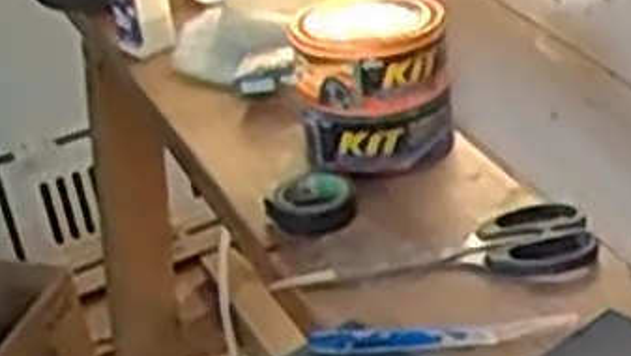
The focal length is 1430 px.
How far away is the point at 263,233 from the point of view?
3.089 feet

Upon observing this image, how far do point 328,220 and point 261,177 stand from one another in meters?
0.094

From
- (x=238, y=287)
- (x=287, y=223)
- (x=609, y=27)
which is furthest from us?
(x=238, y=287)

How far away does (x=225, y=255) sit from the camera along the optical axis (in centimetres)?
142.8

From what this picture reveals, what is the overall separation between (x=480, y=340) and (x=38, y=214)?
3.235 feet

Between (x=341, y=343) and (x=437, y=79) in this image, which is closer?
(x=341, y=343)

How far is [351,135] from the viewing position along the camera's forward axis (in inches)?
38.46

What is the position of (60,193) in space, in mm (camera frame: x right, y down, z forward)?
(-284, 19, 1634)

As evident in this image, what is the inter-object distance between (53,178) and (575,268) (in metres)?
0.918

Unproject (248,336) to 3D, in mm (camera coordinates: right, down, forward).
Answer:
(-68, 159, 1438)

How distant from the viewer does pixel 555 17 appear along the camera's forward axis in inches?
51.99

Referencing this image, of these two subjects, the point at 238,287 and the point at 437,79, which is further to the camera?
the point at 238,287

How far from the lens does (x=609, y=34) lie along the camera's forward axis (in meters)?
1.239

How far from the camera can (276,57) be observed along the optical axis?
43.39 inches

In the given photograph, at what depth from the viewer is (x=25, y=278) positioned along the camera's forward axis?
150.3cm

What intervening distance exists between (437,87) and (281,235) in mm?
152

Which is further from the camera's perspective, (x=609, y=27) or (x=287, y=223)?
(x=609, y=27)

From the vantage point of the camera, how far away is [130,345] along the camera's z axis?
1404mm

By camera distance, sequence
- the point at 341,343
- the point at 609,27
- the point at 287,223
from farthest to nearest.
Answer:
the point at 609,27 > the point at 287,223 > the point at 341,343

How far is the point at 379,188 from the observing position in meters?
0.967

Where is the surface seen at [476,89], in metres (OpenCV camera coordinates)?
(0.162, -0.090, 1.433)

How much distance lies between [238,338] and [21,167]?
1.180ft

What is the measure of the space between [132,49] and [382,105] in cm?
30.7
